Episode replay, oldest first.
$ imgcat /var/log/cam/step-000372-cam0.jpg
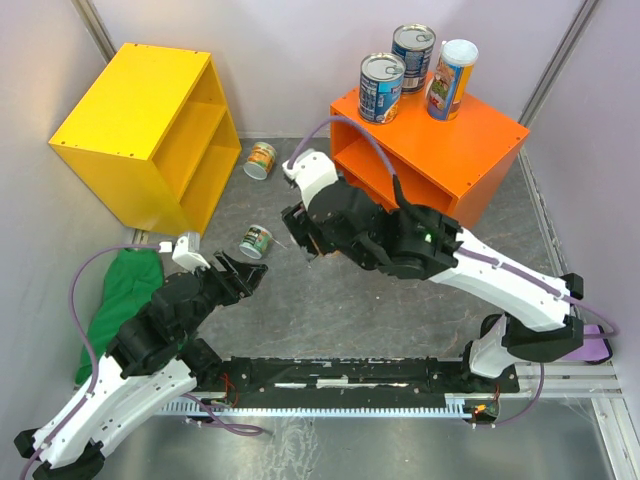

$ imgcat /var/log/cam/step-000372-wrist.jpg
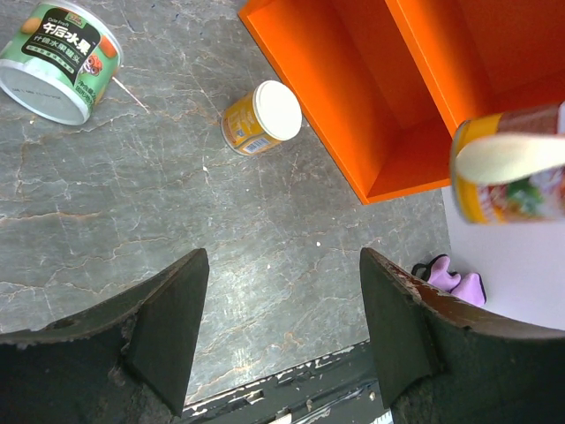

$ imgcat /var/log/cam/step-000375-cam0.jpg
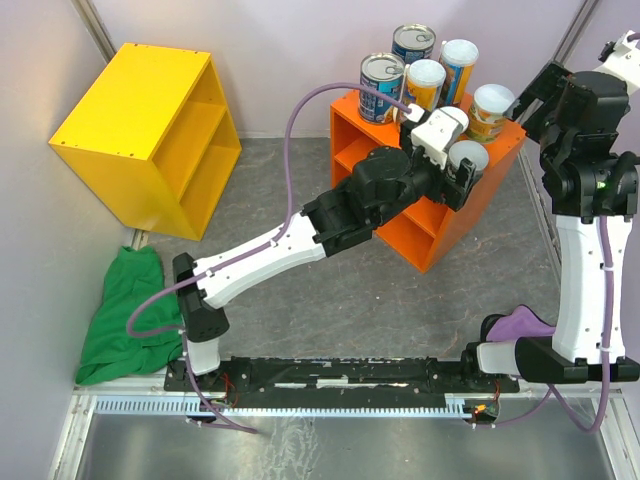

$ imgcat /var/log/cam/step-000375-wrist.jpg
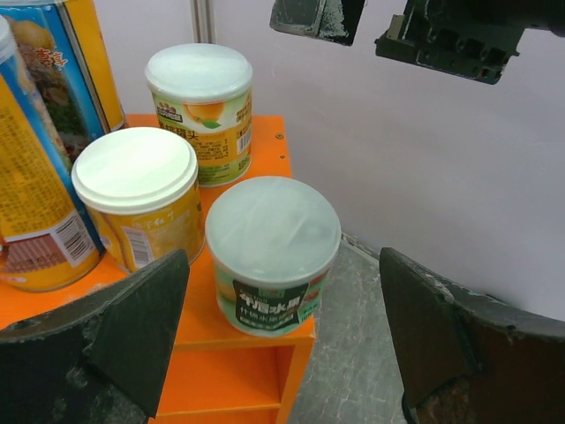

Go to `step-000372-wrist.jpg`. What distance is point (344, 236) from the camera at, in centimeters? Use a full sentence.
From the look of it, point (344, 236) is 53.5 centimeters from the camera.
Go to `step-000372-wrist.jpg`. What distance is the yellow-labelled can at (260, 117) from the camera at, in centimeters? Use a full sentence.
The range from the camera to the yellow-labelled can at (260, 117) is 36.0 centimeters.
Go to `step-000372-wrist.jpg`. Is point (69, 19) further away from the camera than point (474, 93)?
no
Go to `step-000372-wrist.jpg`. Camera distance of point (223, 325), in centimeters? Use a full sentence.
Point (223, 325) is at a depth of 36.6 centimeters.
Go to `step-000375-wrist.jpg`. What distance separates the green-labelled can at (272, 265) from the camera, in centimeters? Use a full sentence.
The green-labelled can at (272, 265) lies at roughly 15.6 centimeters from the camera.
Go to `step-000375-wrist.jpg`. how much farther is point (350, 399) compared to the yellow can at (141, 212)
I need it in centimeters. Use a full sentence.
The extra depth of point (350, 399) over the yellow can at (141, 212) is 32.5 centimeters.
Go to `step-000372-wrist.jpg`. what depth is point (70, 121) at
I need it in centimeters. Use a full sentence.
Seen from the camera, point (70, 121) lies at a depth of 28.2 centimeters.
